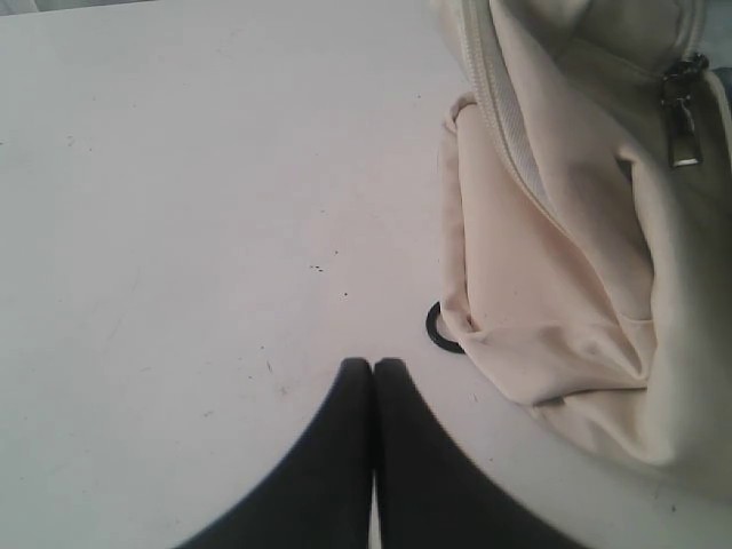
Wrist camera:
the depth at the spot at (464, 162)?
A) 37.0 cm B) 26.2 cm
A
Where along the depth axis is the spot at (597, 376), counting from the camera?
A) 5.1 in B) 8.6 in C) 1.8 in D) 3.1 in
B
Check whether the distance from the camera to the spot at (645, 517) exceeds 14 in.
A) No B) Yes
A
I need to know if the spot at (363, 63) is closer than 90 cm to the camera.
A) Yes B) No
A
